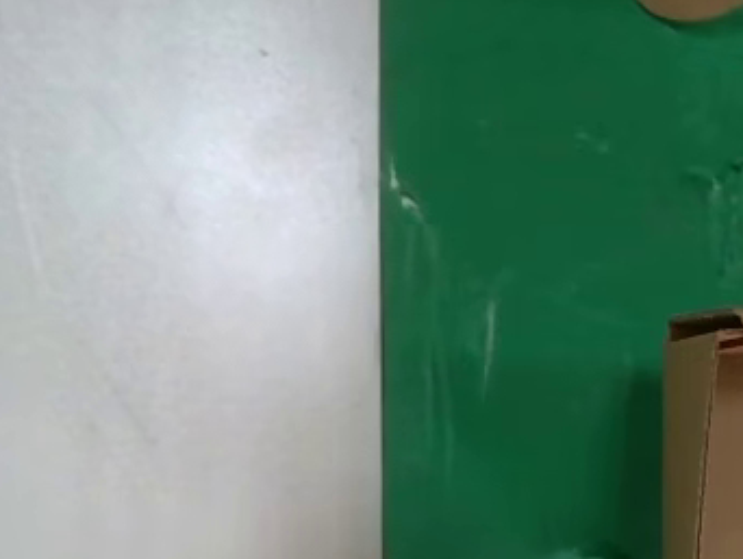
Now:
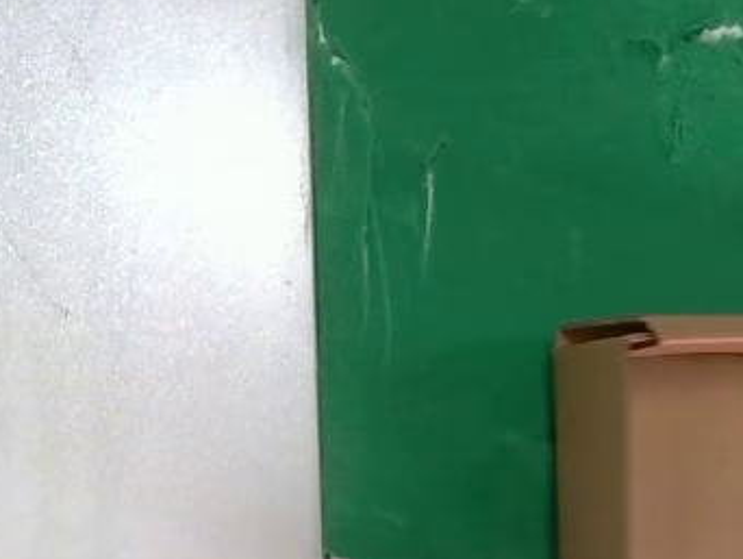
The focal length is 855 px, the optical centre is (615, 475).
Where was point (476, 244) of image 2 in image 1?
[534, 369]
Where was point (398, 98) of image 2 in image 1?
[463, 234]
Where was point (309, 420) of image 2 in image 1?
[374, 537]
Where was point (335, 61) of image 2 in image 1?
[405, 202]
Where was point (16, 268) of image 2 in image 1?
[110, 401]
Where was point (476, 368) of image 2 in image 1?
[531, 486]
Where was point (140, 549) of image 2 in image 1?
out of view
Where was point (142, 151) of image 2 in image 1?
[226, 290]
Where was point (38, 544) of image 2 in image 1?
out of view
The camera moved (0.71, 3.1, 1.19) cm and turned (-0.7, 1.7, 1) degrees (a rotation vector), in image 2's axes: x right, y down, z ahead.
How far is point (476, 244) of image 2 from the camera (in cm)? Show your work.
Same point in image 1: (534, 369)
Lens distortion: small
Without the rotation = (534, 369) rotated by (0.7, -1.7, -1) degrees = (506, 360)
Disparity in y = 360 − 244 = 116 px
Pixels from centre = 360 − 475 = -115 px
Depth = (focal length × move down − pixels from centre × move ahead) ÷ disparity = (855 × 3.1 − (-115) × 1.19) ÷ 116 = (2650.5 − (-136.85)) ÷ 116 = 2787.35 ÷ 116 = 24.0 cm
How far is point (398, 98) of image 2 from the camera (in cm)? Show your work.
Same point in image 1: (463, 234)
Lens distortion: small
Without the rotation = (463, 234) rotated by (0.7, -1.7, -1) degrees = (432, 224)
Disparity in y = 224 − 98 = 126 px
Pixels from centre = 224 − 475 = -251 px
Depth = (focal length × move down − pixels from centre × move ahead) ÷ disparity = (855 × 3.1 − (-251) × 1.19) ÷ 126 = (2650.5 − (-298.69)) ÷ 126 = 2949.19 ÷ 126 = 23.4 cm
